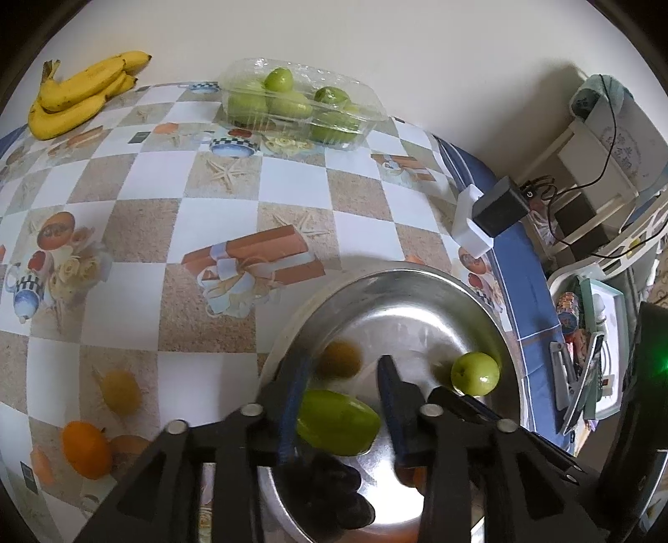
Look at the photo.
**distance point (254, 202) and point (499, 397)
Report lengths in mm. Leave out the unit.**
288

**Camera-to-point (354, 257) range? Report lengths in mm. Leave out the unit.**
212

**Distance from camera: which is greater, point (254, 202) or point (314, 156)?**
point (314, 156)

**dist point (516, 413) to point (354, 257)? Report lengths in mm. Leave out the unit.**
214

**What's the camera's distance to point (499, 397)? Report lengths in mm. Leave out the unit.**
199

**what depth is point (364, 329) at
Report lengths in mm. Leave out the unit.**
187

